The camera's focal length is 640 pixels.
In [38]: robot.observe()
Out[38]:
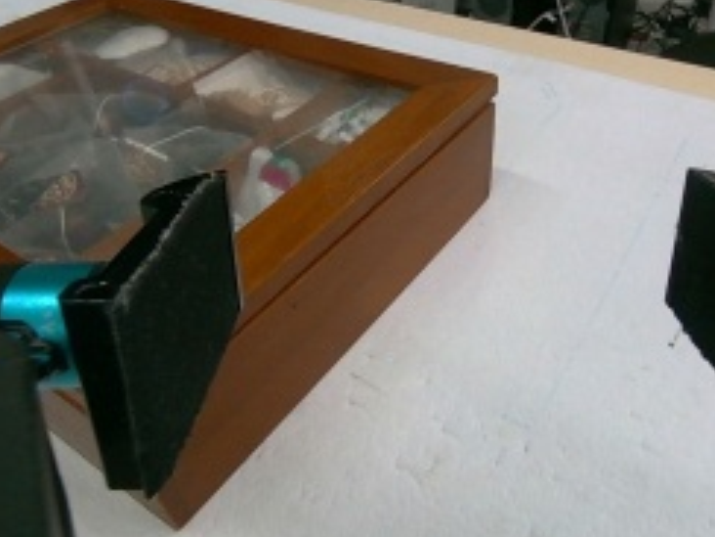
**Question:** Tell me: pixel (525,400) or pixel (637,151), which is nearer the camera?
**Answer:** Should be pixel (525,400).

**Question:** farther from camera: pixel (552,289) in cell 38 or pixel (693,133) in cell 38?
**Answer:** Looks like pixel (693,133) in cell 38.

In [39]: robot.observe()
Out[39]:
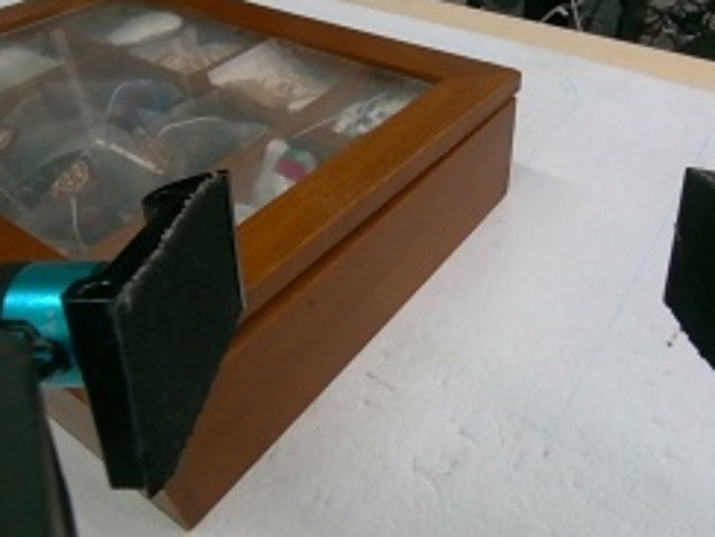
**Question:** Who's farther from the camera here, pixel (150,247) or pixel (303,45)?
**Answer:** Farther: pixel (303,45)

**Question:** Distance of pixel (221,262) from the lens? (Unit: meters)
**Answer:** Estimated at 0.102 m.

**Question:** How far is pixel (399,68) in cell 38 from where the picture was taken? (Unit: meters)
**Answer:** 0.275 m.

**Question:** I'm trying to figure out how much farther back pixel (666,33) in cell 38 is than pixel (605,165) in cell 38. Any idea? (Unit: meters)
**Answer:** Approximately 1.503 m.

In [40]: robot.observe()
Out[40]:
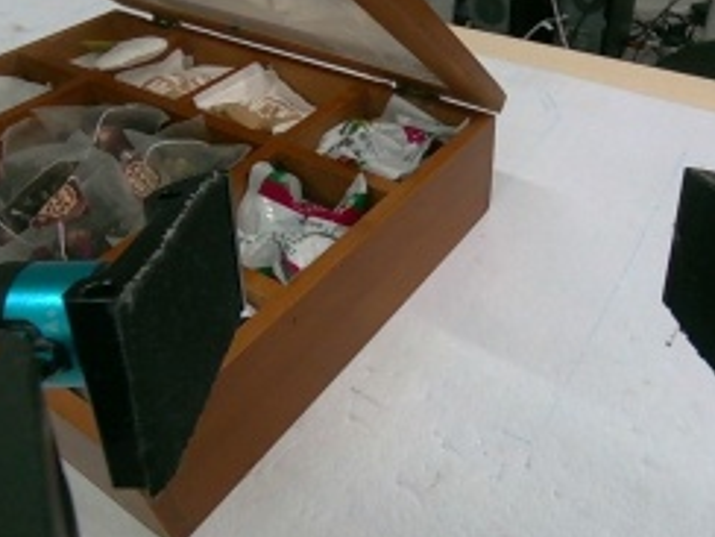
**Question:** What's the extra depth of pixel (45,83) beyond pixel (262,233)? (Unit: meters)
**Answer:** Roughly 0.110 m.

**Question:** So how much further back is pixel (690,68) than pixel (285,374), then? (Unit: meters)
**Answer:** Looks like 0.647 m.

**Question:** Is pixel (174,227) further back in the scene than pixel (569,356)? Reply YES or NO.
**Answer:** NO

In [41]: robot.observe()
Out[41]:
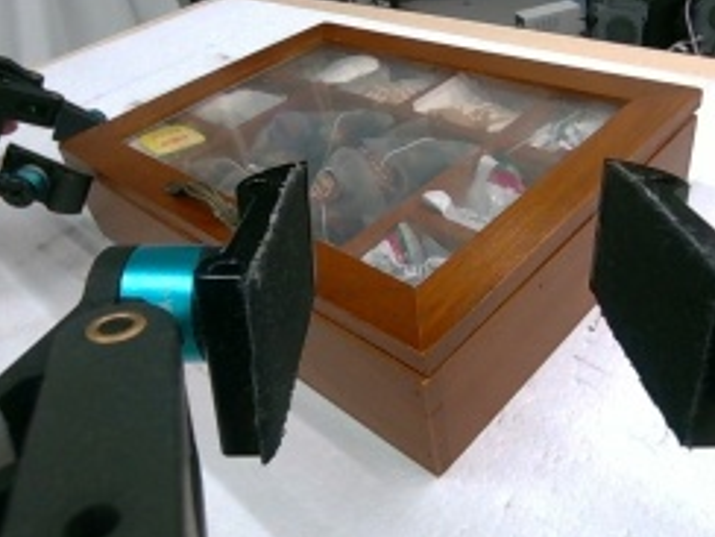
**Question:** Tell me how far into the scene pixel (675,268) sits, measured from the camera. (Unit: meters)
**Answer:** I'd say 0.085 m.

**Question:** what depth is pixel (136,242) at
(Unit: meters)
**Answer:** About 0.333 m from the camera.

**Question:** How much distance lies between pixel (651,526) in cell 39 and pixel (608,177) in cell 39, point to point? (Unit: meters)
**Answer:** It comes to 0.170 m.

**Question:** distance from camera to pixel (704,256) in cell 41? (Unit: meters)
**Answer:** 0.078 m.

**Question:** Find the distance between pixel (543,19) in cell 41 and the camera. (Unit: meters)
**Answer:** I'd say 2.042 m.

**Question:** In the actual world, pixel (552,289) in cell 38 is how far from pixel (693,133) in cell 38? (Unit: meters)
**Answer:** About 0.145 m, straight-line.

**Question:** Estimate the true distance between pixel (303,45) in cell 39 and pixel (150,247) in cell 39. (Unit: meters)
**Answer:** I get 0.237 m.

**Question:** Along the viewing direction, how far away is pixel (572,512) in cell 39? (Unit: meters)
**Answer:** The camera is 0.186 m from pixel (572,512) in cell 39.

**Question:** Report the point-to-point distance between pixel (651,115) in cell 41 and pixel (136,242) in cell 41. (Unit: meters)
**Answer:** Just about 0.255 m.

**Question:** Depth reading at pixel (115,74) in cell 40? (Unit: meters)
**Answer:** The depth is 0.328 m.

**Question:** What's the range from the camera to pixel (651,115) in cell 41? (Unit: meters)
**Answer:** I'd say 0.265 m.

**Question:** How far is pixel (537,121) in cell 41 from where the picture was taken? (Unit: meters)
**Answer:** Looks like 0.295 m.

